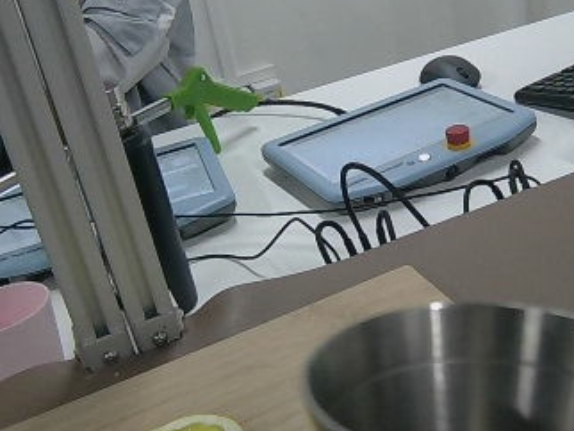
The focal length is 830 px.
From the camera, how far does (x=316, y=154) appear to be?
3.386 feet

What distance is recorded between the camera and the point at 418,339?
0.251 meters

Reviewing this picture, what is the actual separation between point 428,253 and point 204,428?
0.233 meters

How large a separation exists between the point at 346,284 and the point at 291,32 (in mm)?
2134

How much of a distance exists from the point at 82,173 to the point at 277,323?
0.504ft

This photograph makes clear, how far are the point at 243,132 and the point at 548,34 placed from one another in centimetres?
55.0

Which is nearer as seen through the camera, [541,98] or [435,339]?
[435,339]

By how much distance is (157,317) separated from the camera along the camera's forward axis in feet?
1.862

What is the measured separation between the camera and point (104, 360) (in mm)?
564

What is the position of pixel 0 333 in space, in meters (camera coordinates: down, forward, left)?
(0.094, 0.699, 0.225)

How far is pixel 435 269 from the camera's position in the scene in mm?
595

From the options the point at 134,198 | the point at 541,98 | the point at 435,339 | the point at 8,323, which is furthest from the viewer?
the point at 541,98

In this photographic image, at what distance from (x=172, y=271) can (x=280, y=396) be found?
329mm

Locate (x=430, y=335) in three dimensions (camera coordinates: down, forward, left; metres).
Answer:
(0.037, 0.252, -0.044)

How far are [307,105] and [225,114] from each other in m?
0.134

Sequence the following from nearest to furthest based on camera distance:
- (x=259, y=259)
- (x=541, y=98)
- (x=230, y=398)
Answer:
(x=230, y=398), (x=259, y=259), (x=541, y=98)

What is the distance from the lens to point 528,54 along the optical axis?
50.18 inches

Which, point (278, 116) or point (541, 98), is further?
point (278, 116)

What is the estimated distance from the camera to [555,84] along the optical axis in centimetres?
108.7

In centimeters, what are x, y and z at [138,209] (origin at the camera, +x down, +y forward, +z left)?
(-0.4, 53.6, 9.2)

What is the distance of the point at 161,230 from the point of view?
77.6 centimetres

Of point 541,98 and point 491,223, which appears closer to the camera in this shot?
point 491,223

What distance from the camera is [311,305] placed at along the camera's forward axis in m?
0.561
